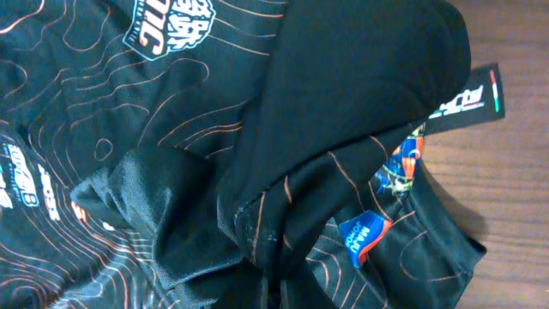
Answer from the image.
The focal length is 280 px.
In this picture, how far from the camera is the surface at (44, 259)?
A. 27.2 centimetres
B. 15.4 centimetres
A.
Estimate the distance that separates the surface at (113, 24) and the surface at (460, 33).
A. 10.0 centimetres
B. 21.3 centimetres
B.
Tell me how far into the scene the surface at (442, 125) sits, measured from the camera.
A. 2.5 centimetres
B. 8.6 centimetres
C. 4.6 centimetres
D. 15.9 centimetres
D.
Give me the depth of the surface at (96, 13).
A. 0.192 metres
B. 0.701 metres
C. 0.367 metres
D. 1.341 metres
A.
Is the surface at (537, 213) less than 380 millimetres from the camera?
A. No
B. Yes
B.
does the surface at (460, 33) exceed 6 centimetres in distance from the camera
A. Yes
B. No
A.
